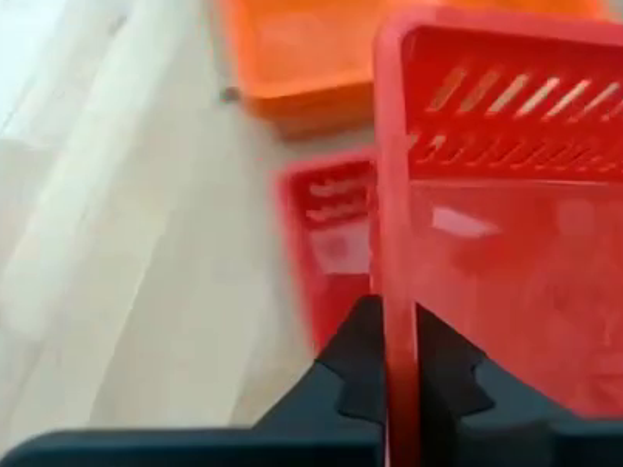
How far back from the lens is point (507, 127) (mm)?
142 mm
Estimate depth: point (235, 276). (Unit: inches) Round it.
15 in
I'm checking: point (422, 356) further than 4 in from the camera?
no
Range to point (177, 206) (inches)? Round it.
15 in
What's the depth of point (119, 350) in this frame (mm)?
346 mm
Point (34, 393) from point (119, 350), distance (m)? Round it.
0.06 m
